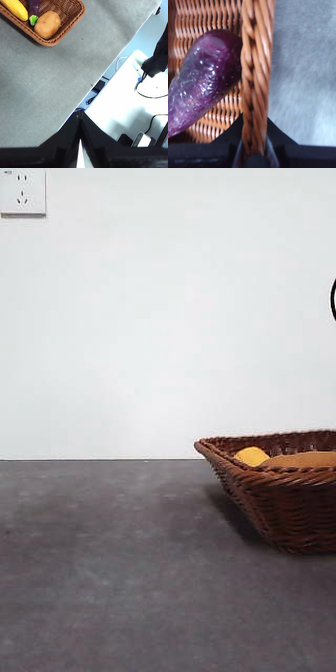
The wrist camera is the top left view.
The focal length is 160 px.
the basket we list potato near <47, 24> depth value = 44 cm
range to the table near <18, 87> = 41 cm
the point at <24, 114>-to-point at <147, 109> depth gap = 14 cm
